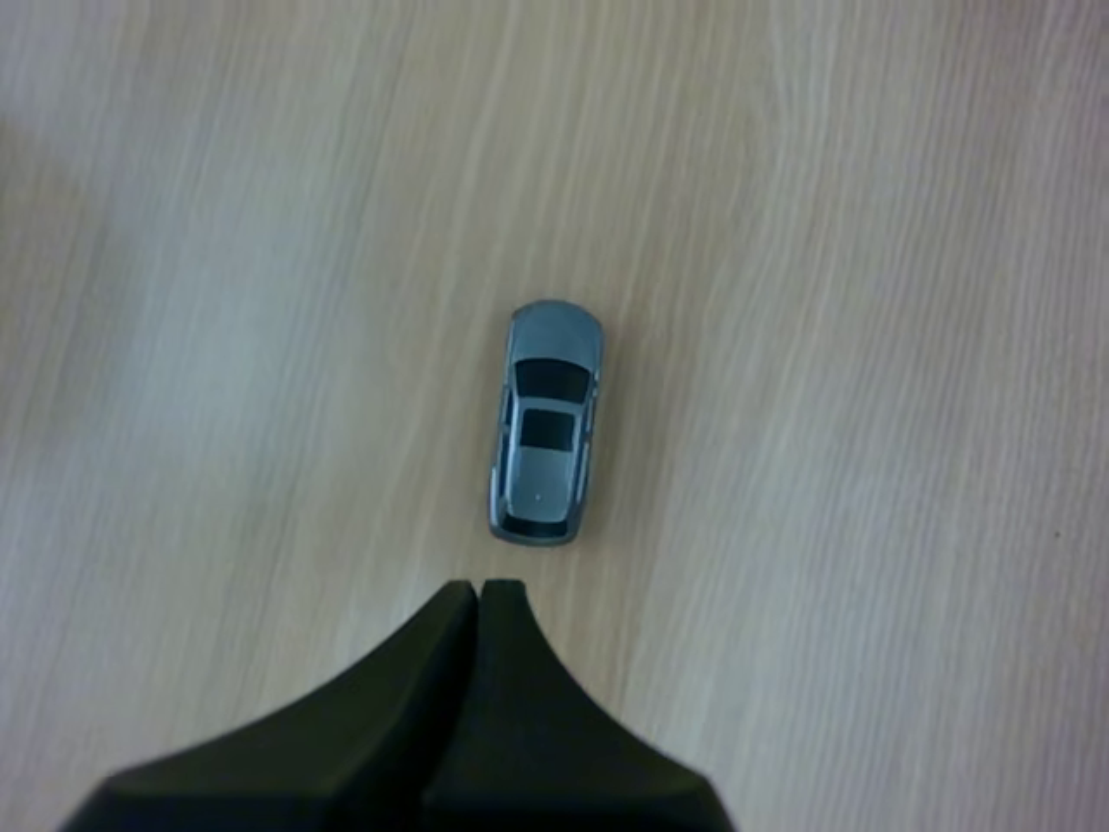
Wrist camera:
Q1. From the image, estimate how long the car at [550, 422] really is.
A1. About 2.6 inches.

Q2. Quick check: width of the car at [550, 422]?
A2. About 1.0 inches.

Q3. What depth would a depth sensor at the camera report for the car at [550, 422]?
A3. About 7.0 inches.

